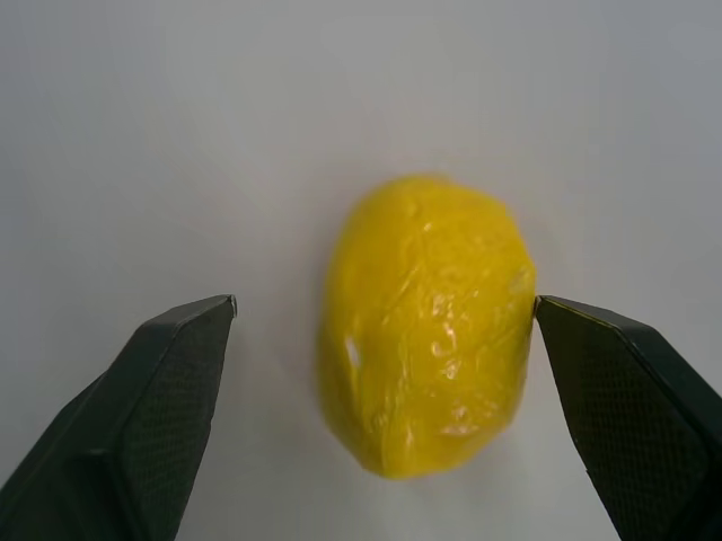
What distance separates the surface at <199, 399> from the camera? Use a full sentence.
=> The surface at <199, 399> sits 79 millimetres from the camera.
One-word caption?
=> Gripping
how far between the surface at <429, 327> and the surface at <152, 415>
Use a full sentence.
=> The real-world distance between the surface at <429, 327> and the surface at <152, 415> is approximately 48 millimetres.
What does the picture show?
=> A shiny, wrinkled yellow object sits between two dark gripper fingers against a plain pale grey surface.
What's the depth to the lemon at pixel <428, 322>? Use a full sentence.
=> The lemon at pixel <428, 322> sits 83 millimetres from the camera.
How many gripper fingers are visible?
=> There are two gripper fingers visible.
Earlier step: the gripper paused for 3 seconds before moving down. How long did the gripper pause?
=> It paused for 3 seconds.
